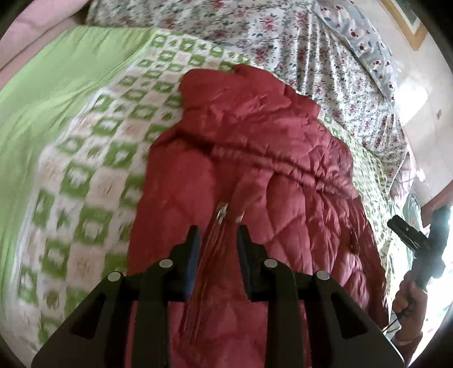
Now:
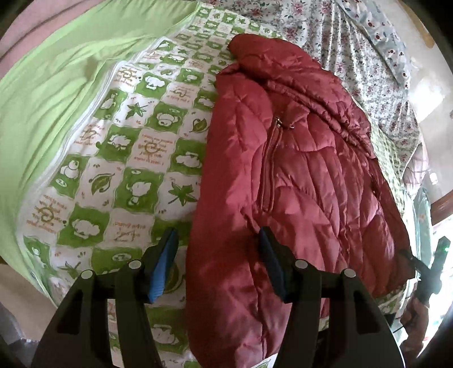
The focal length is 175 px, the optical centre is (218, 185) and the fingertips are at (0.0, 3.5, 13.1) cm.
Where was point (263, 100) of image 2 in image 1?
[202, 185]
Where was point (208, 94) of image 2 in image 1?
[139, 180]
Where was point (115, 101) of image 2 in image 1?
[44, 206]
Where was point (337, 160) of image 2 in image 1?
[303, 233]
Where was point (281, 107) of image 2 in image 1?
[228, 188]
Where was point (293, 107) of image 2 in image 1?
[245, 185]
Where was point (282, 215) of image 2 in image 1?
[207, 341]
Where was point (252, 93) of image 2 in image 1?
[187, 178]
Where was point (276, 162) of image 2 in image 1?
[210, 278]
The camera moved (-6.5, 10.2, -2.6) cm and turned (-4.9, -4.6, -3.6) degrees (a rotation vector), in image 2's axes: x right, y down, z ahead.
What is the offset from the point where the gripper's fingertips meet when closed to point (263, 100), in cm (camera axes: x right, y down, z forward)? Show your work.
In image 1: (202, 185)
Lens distortion: too large to triangulate
Estimated depth: about 21.9 cm
Right of the camera: about 6.4 cm
Down from the camera: about -11.9 cm
Offset = (right, down, depth) - fingertips = (6.4, -11.9, 21.9) - (0.0, 3.5, 13.1) = (6.4, -15.4, 8.8) cm
Is that point where the fingertips would close? no
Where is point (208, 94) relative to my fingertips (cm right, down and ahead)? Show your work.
In image 1: (139, 180)
Lens distortion: too large to triangulate
Estimated depth: about 22.7 cm
Right of the camera: about -1.4 cm
Down from the camera: about -13.0 cm
Offset = (right, down, depth) - fingertips = (-1.4, -13.0, 22.7) - (0.0, 3.5, 13.1) = (-1.4, -16.5, 9.6) cm
Is that point where the fingertips would close? no
